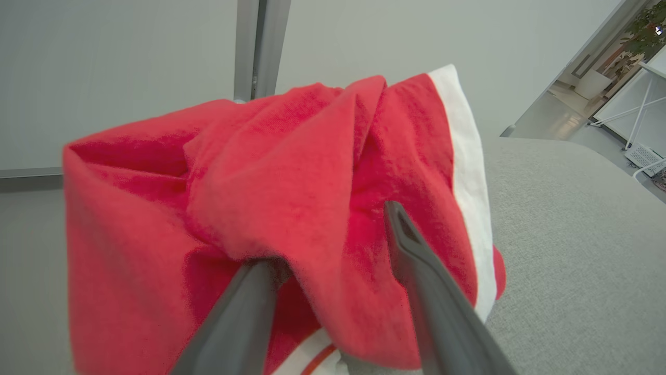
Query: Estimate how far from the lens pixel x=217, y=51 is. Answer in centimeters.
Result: Estimated at 43 cm.
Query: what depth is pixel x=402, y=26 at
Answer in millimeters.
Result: Its depth is about 513 mm.
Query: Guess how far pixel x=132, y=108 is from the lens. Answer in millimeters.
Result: 448 mm.
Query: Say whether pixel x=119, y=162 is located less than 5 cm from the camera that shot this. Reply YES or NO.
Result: NO.
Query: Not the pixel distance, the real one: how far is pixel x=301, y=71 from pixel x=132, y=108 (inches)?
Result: My estimate is 12 in.
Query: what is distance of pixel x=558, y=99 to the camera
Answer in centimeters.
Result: Roughly 297 cm from the viewpoint.
